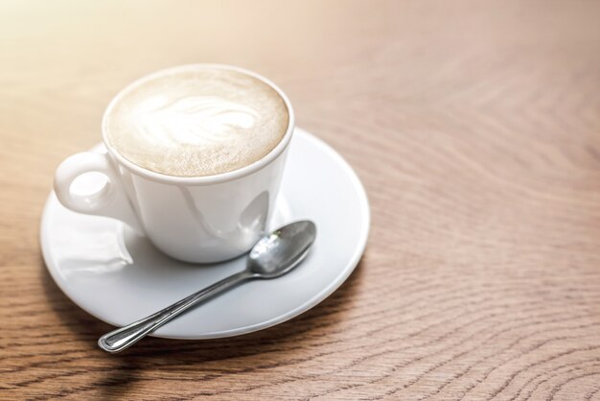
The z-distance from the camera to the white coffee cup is 44.6 cm.
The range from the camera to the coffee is 47.1 cm.
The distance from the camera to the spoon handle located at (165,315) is 43.9 cm.
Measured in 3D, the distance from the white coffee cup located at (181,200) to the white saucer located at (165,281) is 4.7 cm.
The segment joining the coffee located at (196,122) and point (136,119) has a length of 3.0 cm.
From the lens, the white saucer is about 47.0 cm away.
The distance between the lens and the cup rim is 43.6 cm.
